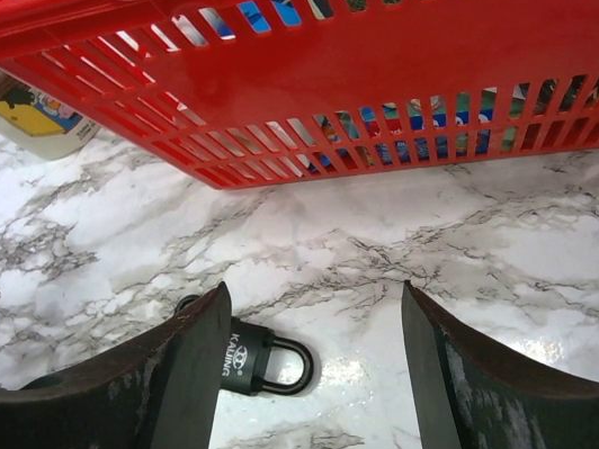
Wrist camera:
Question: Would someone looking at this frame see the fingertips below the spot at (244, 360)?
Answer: no

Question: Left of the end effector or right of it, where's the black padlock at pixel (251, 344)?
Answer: left

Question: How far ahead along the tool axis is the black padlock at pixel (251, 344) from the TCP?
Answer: 7.3 centimeters

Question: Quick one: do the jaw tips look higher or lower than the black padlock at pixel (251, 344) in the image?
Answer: higher

